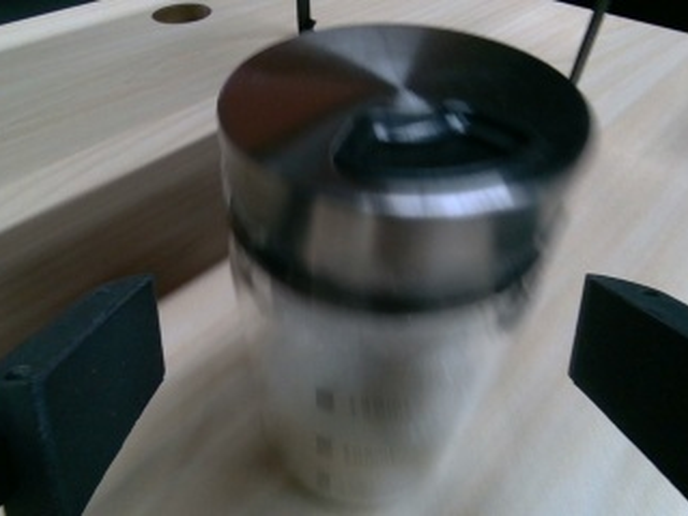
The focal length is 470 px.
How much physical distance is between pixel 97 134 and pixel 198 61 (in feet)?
0.48

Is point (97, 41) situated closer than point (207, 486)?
No

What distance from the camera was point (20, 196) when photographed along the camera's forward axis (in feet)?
0.99

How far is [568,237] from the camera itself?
286mm

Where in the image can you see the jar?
(394,267)

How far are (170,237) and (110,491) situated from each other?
0.14 m

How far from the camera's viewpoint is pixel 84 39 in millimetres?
488

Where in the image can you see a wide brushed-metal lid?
[407, 138]

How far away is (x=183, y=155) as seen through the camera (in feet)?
1.11

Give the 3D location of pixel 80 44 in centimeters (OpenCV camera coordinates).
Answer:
(-28.0, -22.8, 48.1)

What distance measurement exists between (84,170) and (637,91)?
0.46 meters

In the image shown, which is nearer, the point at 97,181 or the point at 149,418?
the point at 149,418

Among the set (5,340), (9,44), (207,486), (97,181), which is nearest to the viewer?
(207,486)

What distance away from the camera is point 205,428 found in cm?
19.7

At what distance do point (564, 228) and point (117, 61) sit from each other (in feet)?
1.42

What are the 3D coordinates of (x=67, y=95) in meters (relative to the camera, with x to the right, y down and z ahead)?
(-0.245, -0.144, 0.401)

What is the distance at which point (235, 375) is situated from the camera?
21.5cm

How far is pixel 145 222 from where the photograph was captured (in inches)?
11.30

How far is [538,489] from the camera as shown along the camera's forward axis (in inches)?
7.26
